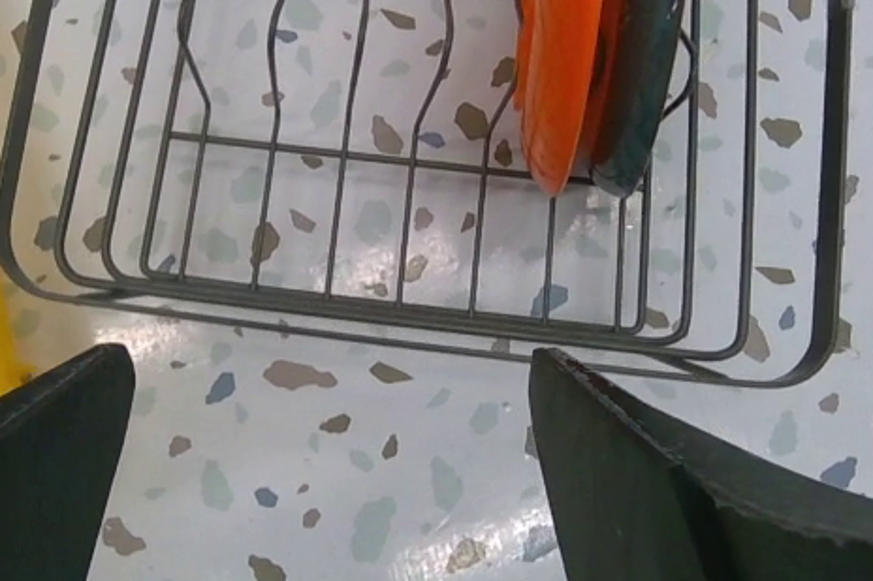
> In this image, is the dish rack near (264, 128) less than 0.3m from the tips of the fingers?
Yes
